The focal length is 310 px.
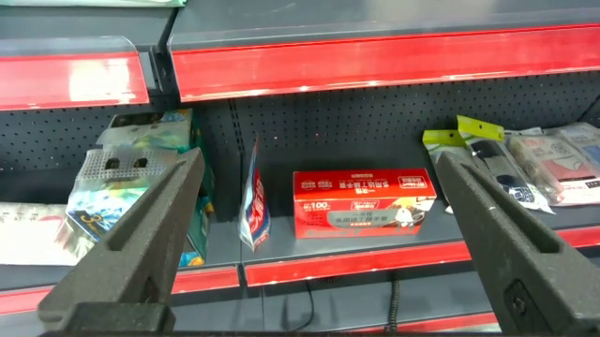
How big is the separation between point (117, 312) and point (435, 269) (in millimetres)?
1012

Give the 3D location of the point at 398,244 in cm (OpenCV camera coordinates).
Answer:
(18.9, 13.5, 58.2)

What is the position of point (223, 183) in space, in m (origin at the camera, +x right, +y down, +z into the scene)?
(-0.168, 0.023, 0.682)

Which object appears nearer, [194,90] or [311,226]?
[194,90]

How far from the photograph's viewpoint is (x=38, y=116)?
615 mm

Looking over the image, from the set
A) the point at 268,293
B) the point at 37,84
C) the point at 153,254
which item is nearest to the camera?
the point at 153,254

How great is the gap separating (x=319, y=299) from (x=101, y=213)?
654 mm

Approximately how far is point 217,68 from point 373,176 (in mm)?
363

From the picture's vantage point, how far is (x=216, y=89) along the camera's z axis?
0.832 feet

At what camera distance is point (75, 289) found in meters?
0.07

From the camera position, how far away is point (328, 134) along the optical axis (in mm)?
733

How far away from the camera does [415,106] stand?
70.4 cm

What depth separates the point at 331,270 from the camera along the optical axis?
0.59 m

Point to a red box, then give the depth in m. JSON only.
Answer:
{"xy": [364, 201], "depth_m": 0.513}

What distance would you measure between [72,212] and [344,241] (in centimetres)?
44.3

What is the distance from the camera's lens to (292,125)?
2.316ft

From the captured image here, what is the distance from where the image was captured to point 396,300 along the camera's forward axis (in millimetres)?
882

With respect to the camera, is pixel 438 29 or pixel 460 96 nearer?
pixel 438 29
